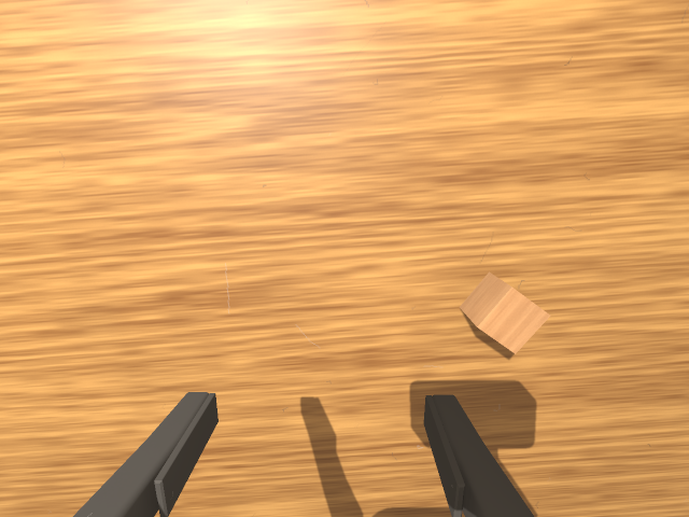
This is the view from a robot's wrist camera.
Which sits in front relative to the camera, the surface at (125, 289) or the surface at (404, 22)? surface at (404, 22)
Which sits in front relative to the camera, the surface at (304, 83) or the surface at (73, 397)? surface at (304, 83)
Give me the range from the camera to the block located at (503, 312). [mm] 190
